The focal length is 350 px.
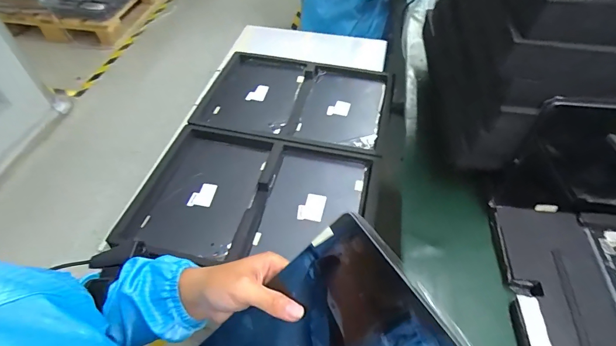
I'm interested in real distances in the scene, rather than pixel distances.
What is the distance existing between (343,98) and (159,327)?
60.4 centimetres

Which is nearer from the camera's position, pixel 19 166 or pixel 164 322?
pixel 164 322

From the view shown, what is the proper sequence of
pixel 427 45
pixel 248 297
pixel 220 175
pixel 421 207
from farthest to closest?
1. pixel 427 45
2. pixel 220 175
3. pixel 421 207
4. pixel 248 297

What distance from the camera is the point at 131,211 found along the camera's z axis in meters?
0.621

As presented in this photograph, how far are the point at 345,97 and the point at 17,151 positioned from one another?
1333 mm

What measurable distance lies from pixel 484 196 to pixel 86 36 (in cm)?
191.6

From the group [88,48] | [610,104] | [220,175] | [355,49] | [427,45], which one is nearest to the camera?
[610,104]

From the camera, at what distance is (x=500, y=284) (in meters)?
0.437

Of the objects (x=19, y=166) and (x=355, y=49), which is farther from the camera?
(x=19, y=166)

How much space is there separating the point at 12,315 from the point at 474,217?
50.2 cm

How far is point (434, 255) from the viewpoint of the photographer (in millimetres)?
470

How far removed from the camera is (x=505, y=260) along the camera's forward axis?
1.463 ft

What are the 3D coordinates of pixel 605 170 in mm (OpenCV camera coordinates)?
(441, -4, 519)

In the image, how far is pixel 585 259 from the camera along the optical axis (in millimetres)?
428

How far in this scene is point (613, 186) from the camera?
1.639 ft

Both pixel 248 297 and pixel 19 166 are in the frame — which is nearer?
pixel 248 297

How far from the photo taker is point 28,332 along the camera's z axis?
0.780 ft

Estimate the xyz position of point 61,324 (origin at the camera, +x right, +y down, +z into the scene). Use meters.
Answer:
(-0.185, 0.114, 0.263)

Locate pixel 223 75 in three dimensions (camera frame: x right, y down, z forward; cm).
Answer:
(-20.8, -24.2, 86.6)

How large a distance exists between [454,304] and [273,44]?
826mm

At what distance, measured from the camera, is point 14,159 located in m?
1.367

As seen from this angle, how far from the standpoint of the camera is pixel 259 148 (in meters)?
0.707

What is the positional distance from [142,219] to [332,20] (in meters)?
0.923
